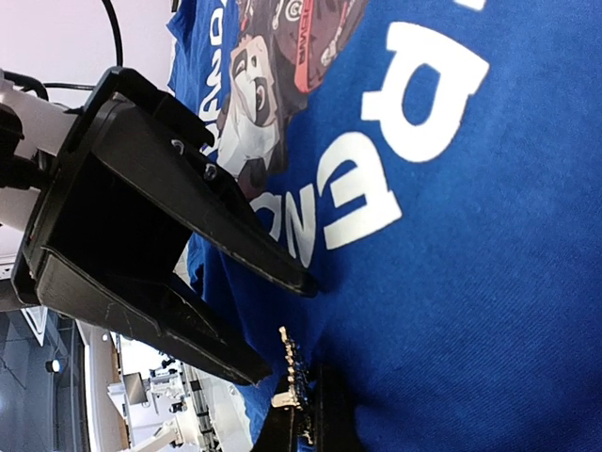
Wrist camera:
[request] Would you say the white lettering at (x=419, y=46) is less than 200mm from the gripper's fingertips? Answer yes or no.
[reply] Yes
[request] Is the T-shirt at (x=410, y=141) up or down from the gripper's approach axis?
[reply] Up
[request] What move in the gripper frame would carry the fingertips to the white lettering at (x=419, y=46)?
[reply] Right 26mm, up 96mm, forward 9mm
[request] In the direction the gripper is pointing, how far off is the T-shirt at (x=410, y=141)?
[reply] 7mm
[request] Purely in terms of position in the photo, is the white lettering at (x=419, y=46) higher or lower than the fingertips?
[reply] Higher
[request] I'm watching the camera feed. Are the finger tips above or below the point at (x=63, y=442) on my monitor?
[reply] Above
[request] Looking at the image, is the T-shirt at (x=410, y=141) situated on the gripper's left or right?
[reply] Right
